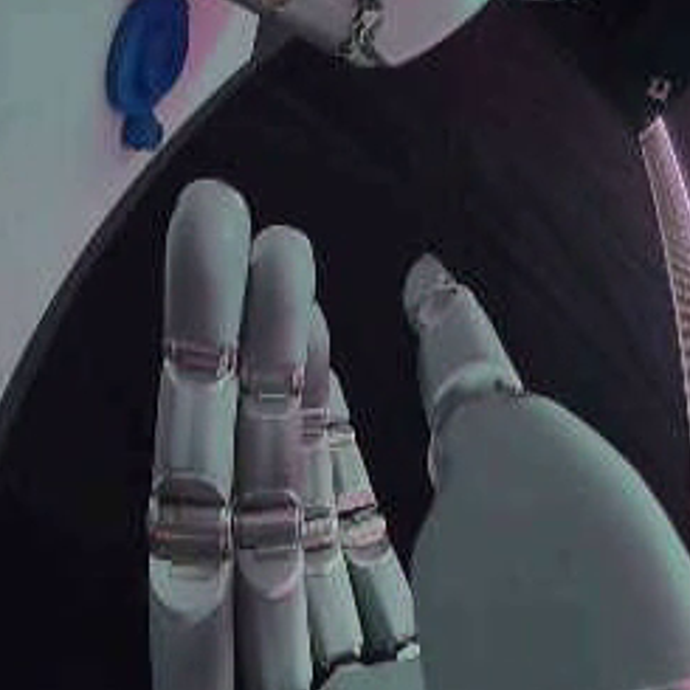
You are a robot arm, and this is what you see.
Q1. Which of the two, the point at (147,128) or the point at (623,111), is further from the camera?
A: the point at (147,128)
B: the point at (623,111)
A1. B: the point at (623,111)

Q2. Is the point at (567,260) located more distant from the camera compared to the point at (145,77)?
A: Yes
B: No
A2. A: Yes

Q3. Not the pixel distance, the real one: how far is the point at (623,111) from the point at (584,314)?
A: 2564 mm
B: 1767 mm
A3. B: 1767 mm

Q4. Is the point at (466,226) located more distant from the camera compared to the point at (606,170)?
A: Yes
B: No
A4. B: No

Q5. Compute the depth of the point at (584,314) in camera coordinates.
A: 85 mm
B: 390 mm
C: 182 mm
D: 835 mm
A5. D: 835 mm

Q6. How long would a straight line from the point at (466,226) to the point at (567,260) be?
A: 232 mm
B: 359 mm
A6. B: 359 mm

